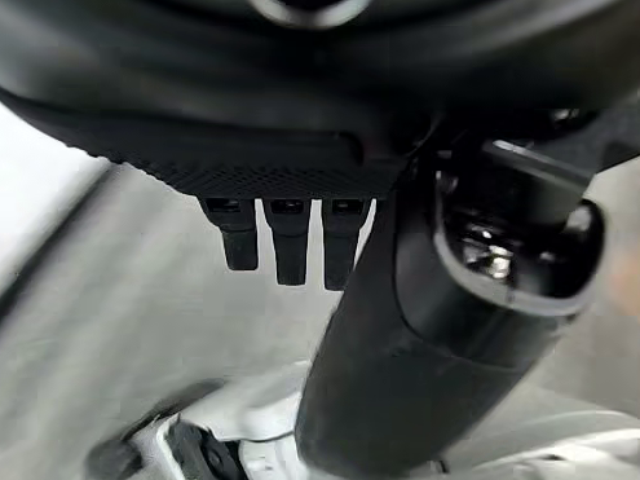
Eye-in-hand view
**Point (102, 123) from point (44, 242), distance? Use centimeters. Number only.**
58

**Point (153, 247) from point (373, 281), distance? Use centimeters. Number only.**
56

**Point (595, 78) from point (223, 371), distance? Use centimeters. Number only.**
56

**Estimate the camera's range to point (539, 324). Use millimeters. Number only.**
59

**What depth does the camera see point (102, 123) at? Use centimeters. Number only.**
6

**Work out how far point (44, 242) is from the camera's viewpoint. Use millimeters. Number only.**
529

